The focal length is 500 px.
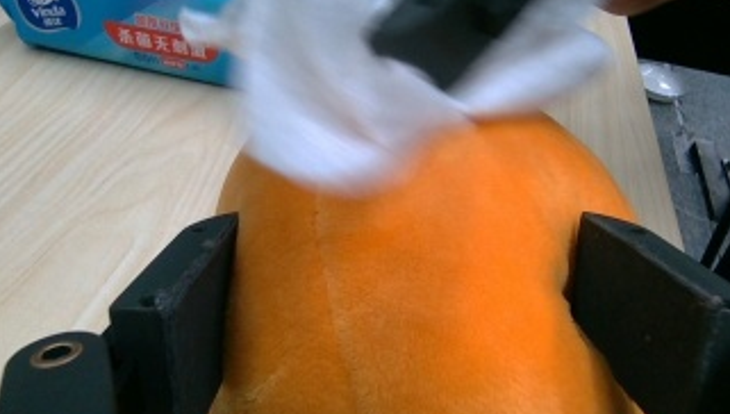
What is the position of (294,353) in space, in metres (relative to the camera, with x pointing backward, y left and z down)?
(-0.073, 0.010, 0.022)

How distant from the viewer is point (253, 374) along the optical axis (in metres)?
0.076

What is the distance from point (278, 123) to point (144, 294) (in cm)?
4.3

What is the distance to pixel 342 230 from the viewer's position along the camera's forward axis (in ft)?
0.266

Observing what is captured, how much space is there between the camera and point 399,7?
93 millimetres

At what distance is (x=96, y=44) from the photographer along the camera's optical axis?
10.29 inches

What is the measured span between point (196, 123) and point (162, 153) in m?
0.025

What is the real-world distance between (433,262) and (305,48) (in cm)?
4.7

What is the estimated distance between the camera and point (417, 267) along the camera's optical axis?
77 mm

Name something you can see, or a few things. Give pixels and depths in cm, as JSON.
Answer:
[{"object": "orange plush ball", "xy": [419, 315], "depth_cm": 7.2}]

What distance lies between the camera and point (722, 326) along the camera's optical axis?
6.3 centimetres

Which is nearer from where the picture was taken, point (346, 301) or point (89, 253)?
point (346, 301)

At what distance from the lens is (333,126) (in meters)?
0.097

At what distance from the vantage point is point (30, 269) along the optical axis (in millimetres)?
186

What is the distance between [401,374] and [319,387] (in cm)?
1.2

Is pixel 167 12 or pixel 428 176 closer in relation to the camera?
pixel 428 176

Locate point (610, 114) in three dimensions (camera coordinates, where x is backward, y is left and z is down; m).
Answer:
(-0.288, -0.144, -0.054)

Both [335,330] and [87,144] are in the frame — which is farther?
[87,144]
